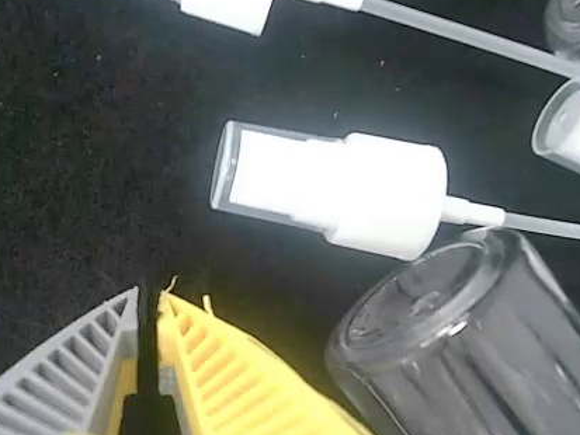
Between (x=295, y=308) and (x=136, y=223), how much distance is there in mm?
38

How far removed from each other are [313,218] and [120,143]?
0.141 feet

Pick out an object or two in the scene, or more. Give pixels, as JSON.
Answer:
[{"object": "clear bottle", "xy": [480, 354]}]

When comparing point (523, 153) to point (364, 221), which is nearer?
point (364, 221)

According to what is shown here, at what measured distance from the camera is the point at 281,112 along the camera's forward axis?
5.31 inches

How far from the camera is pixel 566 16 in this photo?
140mm

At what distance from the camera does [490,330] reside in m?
0.111

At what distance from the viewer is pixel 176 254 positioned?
0.131m

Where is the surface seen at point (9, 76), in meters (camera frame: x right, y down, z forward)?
(-0.057, -0.029, 0.124)

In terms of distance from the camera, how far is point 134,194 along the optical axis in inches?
5.07

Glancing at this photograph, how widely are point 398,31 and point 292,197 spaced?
0.048m

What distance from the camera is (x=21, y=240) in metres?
0.124

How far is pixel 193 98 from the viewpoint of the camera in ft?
0.430

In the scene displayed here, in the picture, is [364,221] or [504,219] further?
[504,219]

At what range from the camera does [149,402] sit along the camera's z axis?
5.18 inches

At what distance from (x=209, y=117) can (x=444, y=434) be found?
7.4 centimetres

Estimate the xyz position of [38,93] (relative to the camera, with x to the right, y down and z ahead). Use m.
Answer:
(-0.051, -0.025, 0.125)
